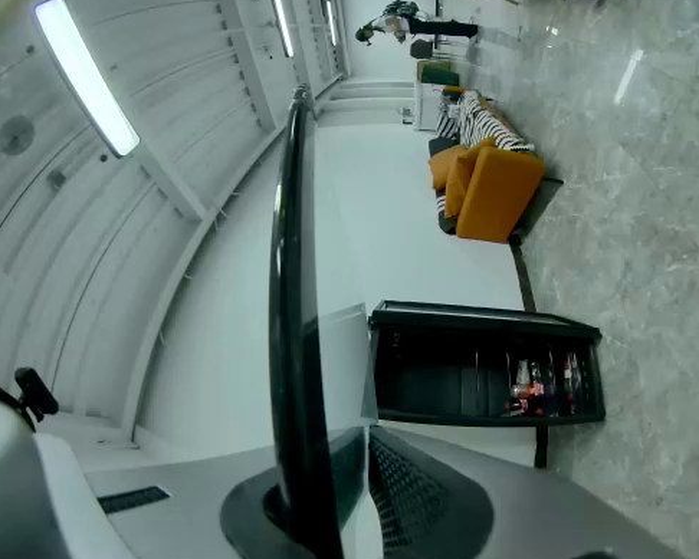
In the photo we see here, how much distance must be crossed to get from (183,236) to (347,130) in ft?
7.831

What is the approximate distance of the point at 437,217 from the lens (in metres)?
1.593

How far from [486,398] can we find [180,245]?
251.9cm

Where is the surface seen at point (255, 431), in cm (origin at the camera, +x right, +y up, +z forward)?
(-53.8, -81.4, 96.7)

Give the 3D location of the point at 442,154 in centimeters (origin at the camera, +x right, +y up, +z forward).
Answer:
(77.6, 111.2, 171.0)

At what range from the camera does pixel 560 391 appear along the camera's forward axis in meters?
0.550

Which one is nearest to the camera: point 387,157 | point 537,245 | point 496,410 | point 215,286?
point 496,410

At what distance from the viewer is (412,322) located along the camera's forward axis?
2.511ft

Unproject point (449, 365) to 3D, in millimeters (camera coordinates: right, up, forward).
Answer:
(482, -406, 922)

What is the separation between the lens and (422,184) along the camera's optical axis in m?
1.846

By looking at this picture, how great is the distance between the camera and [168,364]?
50.91 inches

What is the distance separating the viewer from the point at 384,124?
2734 mm

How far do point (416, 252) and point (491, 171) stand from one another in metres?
0.668

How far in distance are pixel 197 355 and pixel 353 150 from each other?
8.209 feet

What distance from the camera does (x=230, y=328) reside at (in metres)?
1.350

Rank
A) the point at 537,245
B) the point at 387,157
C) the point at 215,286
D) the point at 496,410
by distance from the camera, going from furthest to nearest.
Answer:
the point at 387,157 > the point at 215,286 > the point at 537,245 > the point at 496,410

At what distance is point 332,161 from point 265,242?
1211mm

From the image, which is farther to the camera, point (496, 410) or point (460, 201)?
point (460, 201)

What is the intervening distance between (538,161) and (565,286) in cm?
68.2

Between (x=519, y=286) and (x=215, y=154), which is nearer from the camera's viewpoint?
(x=519, y=286)

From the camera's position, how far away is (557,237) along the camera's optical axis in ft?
3.106

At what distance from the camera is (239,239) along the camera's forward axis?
5.974ft

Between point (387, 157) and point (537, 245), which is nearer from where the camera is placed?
point (537, 245)
